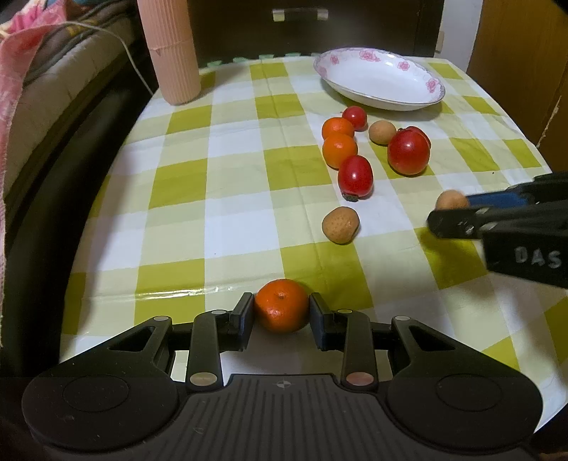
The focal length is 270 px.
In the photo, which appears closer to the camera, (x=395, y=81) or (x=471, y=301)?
(x=471, y=301)

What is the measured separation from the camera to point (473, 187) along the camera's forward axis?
22.6 cm

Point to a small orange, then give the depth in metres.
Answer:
[282,309], 0.139 metres

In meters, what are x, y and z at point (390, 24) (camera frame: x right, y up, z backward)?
(0.196, 0.393, -0.335)

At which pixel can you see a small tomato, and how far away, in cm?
(355, 117), 26.0 cm

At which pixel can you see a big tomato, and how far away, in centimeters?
[408,153], 21.4 centimeters

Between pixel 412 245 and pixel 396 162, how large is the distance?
8.3cm

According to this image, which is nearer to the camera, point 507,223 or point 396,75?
point 507,223

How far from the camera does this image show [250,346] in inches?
6.21

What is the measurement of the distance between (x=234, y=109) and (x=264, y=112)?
0.135 ft

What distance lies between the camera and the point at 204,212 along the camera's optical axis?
215mm

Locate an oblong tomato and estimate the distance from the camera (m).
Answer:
[355,175], 0.203 m

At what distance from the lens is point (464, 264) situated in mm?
183

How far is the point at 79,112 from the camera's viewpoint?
223 mm

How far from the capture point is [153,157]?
0.258m

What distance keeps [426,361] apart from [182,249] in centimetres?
18.2

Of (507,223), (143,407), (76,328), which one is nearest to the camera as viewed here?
(143,407)

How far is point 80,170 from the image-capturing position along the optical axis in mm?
220

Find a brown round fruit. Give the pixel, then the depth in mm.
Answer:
[451,200], 142 mm

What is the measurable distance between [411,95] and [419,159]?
167 millimetres

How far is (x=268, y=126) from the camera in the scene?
278mm

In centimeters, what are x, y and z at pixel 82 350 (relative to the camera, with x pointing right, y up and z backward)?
(-15.6, -8.6, -14.8)
